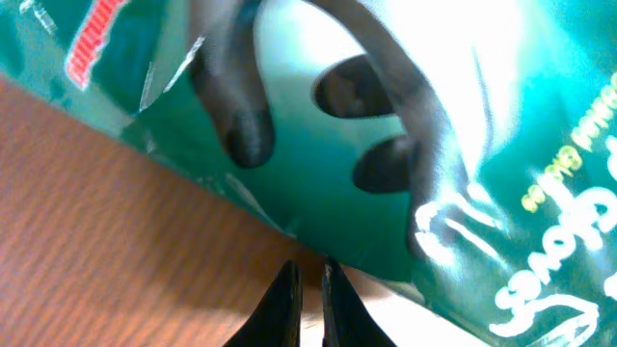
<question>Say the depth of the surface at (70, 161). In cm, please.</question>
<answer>Roughly 9.6 centimetres.</answer>
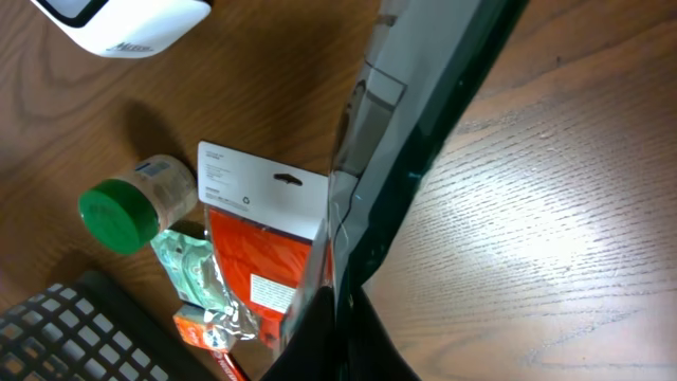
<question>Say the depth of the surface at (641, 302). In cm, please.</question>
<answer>Roughly 25.8 centimetres.</answer>
